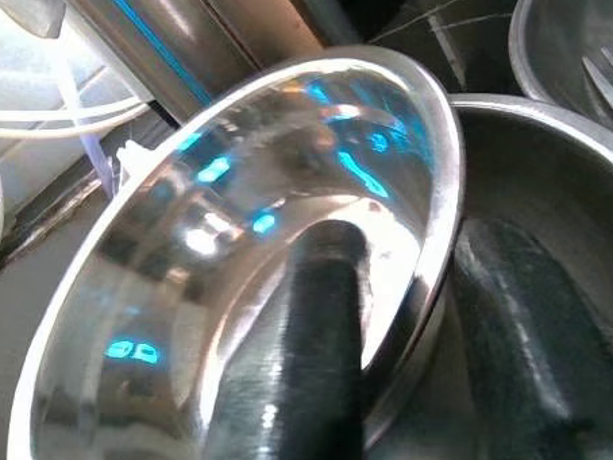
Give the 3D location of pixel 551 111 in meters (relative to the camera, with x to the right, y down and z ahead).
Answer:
(0.058, -0.028, 0.123)

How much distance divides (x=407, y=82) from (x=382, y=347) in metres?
0.07

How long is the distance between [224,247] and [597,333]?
5.59 inches

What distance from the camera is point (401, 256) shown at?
0.475 ft

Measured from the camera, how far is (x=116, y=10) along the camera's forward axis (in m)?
0.23

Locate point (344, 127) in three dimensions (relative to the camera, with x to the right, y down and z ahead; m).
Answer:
(0.012, -0.031, 0.159)

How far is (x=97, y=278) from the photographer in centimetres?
17.6

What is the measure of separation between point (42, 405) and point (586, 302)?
0.445 ft

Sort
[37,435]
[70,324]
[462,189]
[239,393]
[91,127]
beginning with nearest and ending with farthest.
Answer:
[239,393] → [462,189] → [37,435] → [70,324] → [91,127]

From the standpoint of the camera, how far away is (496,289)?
7.2 cm

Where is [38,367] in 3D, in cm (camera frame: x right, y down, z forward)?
(-7.3, 3.8, 15.3)

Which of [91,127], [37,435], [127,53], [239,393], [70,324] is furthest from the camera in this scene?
[91,127]

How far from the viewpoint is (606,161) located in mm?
108

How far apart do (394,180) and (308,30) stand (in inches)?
4.96

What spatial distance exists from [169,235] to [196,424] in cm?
6.2

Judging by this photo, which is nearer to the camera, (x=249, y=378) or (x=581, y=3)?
(x=249, y=378)

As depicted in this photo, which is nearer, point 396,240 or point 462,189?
point 462,189

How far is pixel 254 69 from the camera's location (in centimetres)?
24.6

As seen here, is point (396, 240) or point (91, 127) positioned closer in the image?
point (396, 240)

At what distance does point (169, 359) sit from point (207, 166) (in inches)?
2.54

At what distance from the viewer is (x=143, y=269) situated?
18.4 centimetres

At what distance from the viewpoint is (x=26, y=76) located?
418 millimetres

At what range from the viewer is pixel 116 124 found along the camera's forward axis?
403mm
